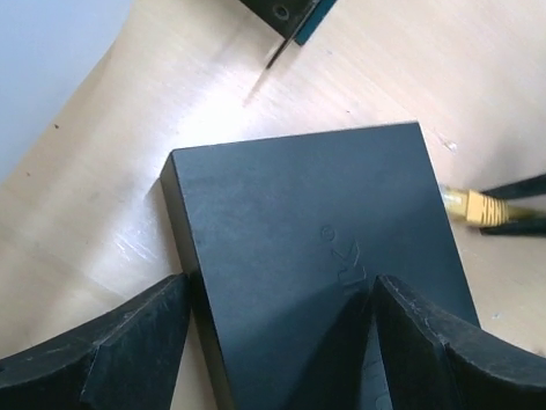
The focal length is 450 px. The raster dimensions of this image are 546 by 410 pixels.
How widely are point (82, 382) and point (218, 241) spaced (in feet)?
0.21

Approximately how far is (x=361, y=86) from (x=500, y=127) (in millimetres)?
84

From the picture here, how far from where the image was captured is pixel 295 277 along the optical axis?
5.59 inches

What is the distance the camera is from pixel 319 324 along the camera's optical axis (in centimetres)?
14.1

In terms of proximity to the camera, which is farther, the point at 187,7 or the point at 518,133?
the point at 518,133

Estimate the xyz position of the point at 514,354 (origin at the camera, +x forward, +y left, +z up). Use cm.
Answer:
(7.6, -4.3, -2.7)

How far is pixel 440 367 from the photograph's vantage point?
79 millimetres

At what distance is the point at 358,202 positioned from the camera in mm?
159

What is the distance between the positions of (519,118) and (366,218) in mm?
137

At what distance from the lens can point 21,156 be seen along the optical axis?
0.468 feet

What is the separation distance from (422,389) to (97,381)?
0.06 meters

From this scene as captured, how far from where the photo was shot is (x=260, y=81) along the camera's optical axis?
181 mm

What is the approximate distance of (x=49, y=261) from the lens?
0.14m

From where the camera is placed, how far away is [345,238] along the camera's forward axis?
152 mm

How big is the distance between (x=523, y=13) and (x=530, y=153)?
88mm

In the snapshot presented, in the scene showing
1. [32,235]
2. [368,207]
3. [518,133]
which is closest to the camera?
[32,235]

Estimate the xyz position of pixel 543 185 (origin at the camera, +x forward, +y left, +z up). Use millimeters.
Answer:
(173, -107, 8)

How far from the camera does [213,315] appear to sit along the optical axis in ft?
0.42

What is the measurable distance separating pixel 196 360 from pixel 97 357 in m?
0.07

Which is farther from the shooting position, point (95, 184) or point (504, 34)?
point (504, 34)

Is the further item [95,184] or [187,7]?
[187,7]

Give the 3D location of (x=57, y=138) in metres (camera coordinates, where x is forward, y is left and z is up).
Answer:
(0.148, 0.068, 0.021)

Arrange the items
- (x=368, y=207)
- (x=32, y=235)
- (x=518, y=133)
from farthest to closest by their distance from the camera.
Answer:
(x=518, y=133)
(x=368, y=207)
(x=32, y=235)
